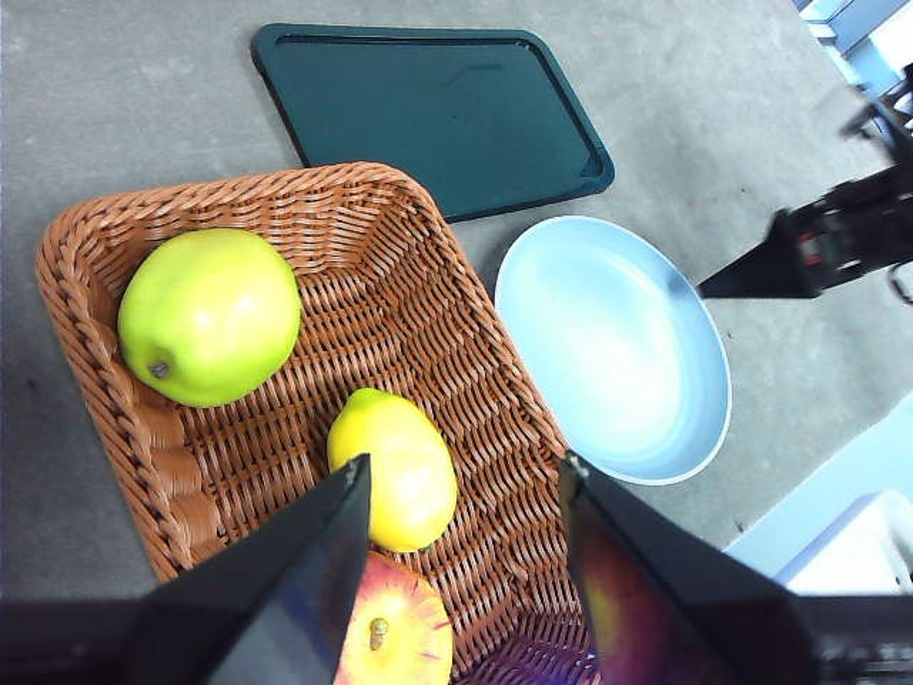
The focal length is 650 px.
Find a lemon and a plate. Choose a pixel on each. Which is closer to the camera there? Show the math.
Lemon: at (414, 481), depth ≈ 29.4 cm
Plate: at (614, 331), depth ≈ 49.0 cm
Comparison: 29.4 < 49.0
Closer: lemon
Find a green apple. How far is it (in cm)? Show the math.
Location: (210, 306)
Edges: (143, 382), (275, 249)
Size in pixels = √((275 - 143)² + (382 - 249)²) = 187 px
True size ≈ 8.0 cm
Depth = focal length · true size / size in pixels = 650 · 8.0 / 187 = 27.8 cm
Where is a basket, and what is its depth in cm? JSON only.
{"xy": [401, 320], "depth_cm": 38.5}
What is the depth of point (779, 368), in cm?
56.9
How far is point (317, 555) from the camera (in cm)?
9.6
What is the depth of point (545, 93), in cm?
57.0
